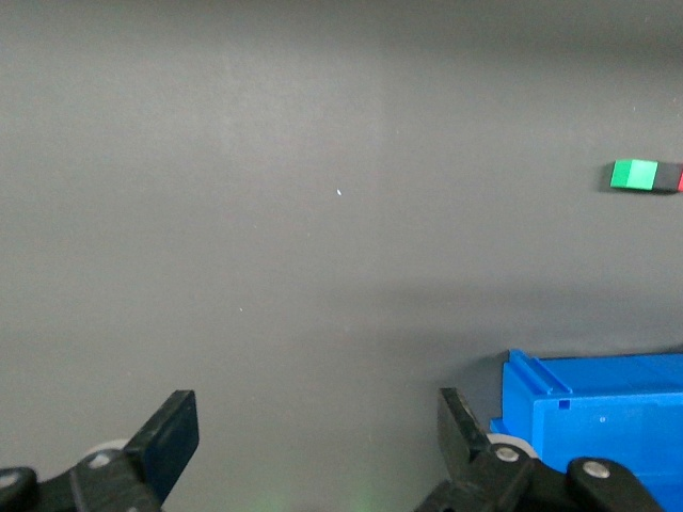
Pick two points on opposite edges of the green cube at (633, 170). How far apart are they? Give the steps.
Actual span ~ 3.7 cm
Edges: (632, 187), (635, 160)
Span in the image = sqrt((635 - 632)**2 + (187 - 160)**2) = 27 px
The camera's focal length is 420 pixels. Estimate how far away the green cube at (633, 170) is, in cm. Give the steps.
Depth = focal length * actual span / span in the image = 420 * 3.7 / 27 = 57.6 cm
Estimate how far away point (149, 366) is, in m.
0.62
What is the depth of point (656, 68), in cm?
55.6
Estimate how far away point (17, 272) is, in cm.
60.0
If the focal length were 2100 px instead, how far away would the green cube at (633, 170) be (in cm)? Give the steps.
Depth = focal length * actual span / span in the image = 2100 * 3.7 / 27 = 287.8 cm
